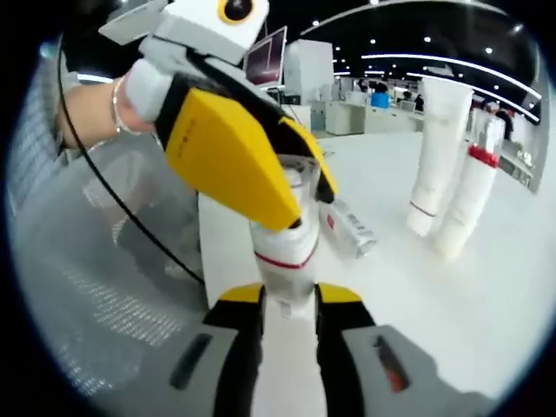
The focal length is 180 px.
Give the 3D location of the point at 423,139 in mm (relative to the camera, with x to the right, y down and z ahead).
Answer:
(152, -72, 150)

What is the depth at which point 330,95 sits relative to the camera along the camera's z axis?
3.376 metres

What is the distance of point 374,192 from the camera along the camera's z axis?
11.05 inches

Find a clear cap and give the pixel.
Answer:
[287,282]

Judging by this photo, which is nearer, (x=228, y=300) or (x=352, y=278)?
(x=228, y=300)

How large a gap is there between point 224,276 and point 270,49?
2.398 feet

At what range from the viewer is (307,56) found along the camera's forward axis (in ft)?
10.536

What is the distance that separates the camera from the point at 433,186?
0.495 feet

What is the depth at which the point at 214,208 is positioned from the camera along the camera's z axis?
273 mm

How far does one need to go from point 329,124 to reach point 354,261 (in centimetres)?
385.1

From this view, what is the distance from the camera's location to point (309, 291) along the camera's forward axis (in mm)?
106

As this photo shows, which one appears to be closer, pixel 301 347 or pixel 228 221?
pixel 301 347

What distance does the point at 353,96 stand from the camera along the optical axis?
282.8 centimetres

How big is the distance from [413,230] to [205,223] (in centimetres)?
28.8

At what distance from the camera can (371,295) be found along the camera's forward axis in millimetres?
138

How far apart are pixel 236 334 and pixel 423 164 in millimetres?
221

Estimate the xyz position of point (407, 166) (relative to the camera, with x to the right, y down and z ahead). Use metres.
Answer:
(0.295, -0.094, 0.368)

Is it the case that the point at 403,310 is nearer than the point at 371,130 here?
Yes
